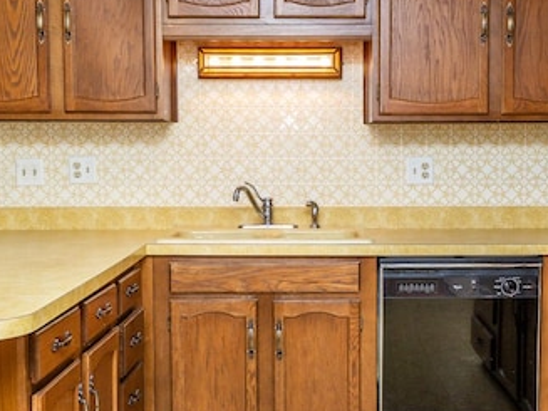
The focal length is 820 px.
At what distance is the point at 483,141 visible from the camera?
11.6 ft

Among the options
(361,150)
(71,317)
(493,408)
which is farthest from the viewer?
(361,150)

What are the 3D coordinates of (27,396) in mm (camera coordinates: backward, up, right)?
(-1776, -412, -529)

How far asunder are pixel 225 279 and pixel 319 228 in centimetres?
65

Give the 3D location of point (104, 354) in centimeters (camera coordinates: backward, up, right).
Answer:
(-241, -44, -50)

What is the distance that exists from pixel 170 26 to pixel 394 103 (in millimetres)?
925

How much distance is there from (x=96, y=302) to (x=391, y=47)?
1571 mm

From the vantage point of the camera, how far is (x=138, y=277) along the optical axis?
2.92 metres

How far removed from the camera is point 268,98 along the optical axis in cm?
355

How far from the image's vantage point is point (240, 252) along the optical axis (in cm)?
297

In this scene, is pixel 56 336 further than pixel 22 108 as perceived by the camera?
No

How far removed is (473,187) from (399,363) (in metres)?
0.95

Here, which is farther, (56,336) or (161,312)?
(161,312)

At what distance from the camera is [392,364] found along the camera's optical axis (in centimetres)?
298

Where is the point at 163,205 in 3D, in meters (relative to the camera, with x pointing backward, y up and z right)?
(-3.58, 0.00, -0.48)

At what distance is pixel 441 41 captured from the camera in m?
3.19

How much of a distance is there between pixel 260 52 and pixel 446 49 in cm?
75

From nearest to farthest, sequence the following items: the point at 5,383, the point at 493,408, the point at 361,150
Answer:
the point at 5,383 → the point at 493,408 → the point at 361,150

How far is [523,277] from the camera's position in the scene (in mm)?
2926

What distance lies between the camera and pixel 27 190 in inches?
141

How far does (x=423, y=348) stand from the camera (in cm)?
295

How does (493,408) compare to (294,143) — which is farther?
(294,143)

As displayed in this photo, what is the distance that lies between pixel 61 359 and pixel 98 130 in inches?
68.7
